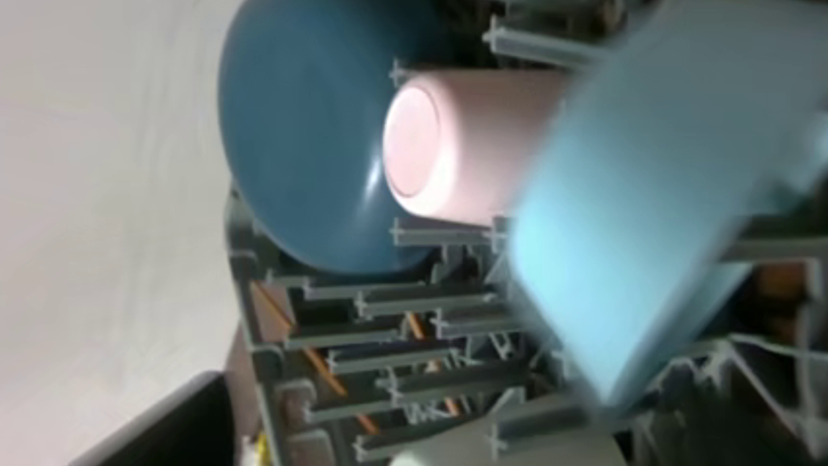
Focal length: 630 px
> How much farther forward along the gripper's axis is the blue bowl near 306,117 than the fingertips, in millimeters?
The blue bowl near 306,117 is 259 mm ahead.
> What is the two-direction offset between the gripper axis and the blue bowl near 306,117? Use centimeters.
It's 7.3 cm to the left and 3.5 cm down.
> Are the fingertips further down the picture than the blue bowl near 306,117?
Yes.
